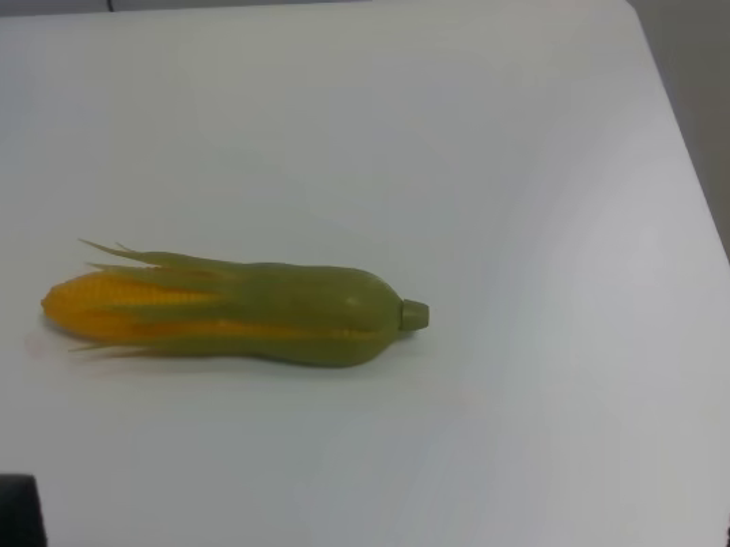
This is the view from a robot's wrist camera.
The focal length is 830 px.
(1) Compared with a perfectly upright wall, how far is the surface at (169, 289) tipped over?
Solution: around 78°
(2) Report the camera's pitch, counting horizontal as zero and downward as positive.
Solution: around 50°
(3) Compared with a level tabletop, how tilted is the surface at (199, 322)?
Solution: around 63°
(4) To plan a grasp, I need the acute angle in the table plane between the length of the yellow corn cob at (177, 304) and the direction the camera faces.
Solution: around 84°
